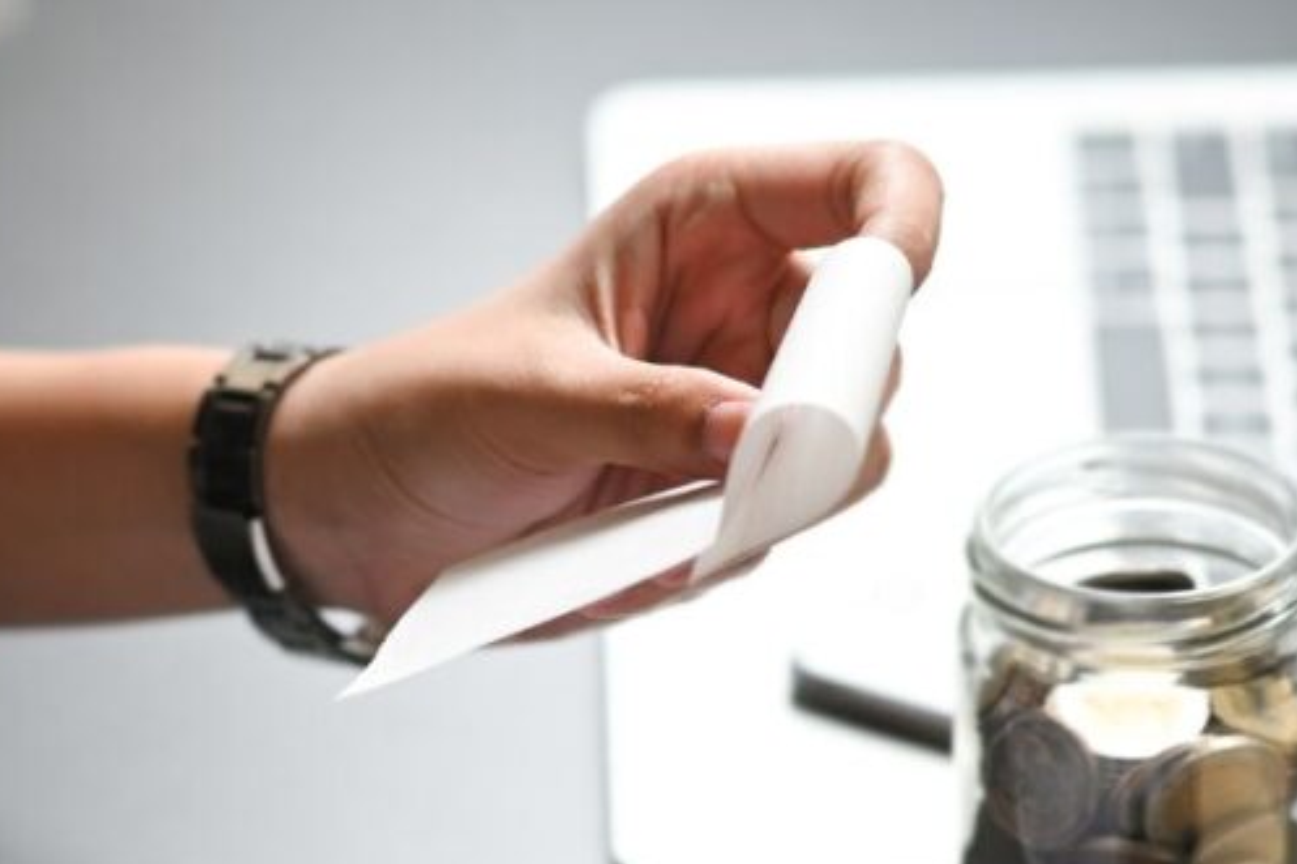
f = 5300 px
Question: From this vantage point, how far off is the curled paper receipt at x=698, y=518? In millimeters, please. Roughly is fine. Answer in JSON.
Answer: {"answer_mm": 811}

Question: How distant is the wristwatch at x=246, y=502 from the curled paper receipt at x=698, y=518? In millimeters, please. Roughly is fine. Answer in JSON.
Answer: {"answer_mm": 169}

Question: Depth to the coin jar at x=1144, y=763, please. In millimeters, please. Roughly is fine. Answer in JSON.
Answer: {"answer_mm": 838}

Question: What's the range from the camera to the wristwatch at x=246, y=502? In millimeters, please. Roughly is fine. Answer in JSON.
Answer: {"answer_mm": 964}

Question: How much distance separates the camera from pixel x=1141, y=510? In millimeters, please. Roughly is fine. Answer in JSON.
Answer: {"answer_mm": 885}

